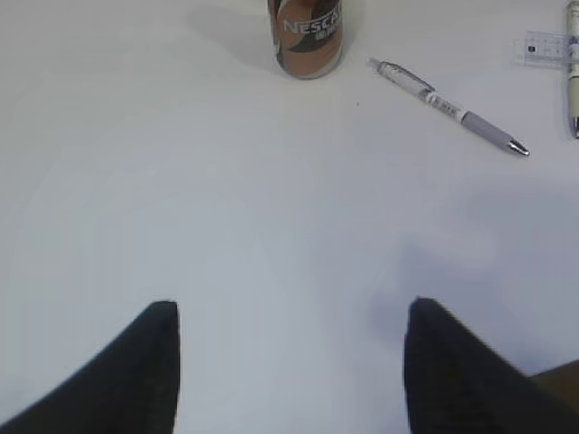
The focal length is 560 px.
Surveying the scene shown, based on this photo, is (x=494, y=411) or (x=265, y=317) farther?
(x=265, y=317)

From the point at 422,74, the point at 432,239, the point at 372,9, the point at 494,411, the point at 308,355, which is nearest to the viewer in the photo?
the point at 494,411

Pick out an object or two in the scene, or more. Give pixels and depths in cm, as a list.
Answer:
- coffee (305, 5): 40.7 cm

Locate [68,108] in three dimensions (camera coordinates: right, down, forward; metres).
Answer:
(-0.193, -0.095, 0.490)

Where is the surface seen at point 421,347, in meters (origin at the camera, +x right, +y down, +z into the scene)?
(0.025, 0.024, 0.108)

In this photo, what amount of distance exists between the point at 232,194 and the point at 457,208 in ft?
0.551

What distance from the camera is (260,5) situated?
0.523 m

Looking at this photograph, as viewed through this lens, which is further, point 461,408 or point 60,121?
point 60,121

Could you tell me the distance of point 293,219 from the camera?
16.57 inches

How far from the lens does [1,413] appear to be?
0.380m

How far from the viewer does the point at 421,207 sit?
415 mm

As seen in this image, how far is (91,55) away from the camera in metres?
0.515

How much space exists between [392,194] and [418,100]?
0.090 metres

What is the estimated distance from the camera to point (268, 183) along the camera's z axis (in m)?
0.437

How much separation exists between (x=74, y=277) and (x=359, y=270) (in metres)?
0.208

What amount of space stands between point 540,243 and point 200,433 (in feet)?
0.849

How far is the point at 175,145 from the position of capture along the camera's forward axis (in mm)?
462

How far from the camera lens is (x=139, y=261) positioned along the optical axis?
41.8cm
